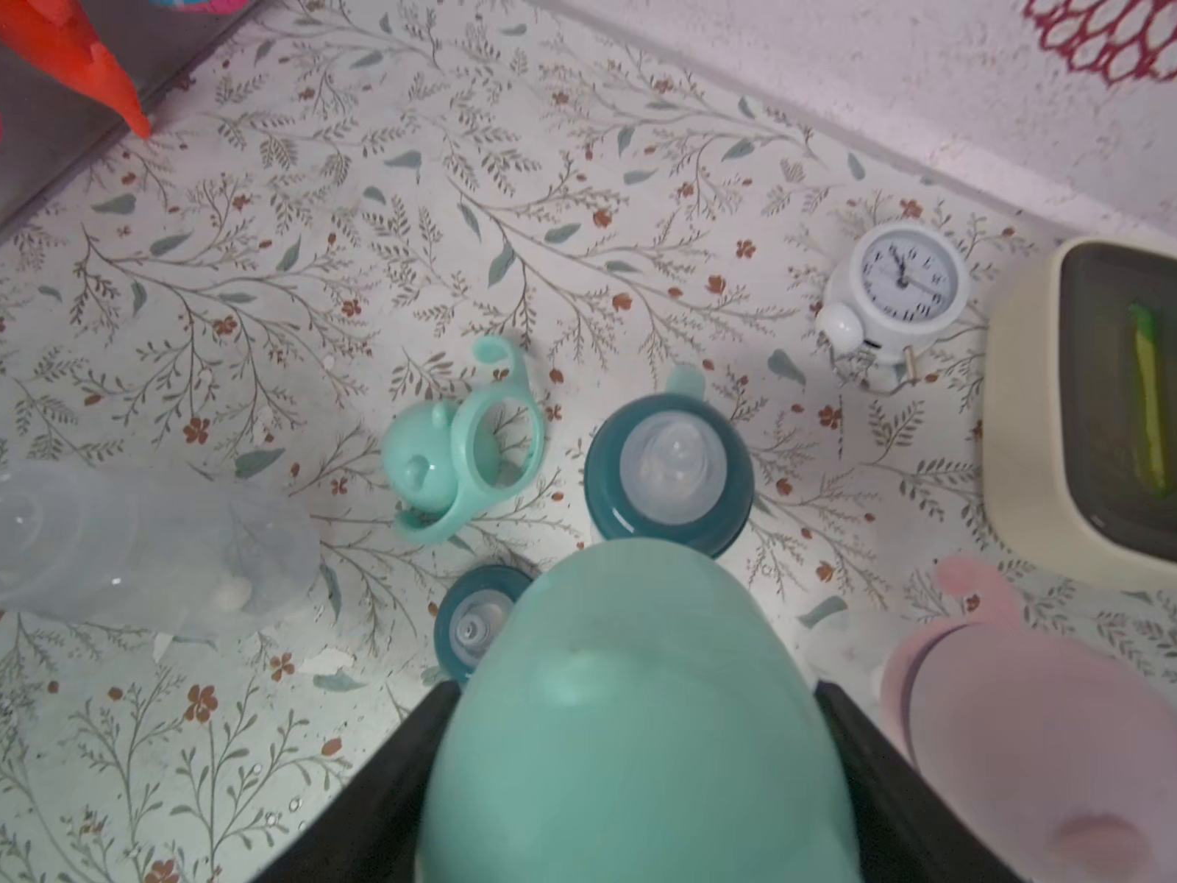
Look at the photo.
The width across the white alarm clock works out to 11 centimeters.
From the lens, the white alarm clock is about 35 centimeters away.
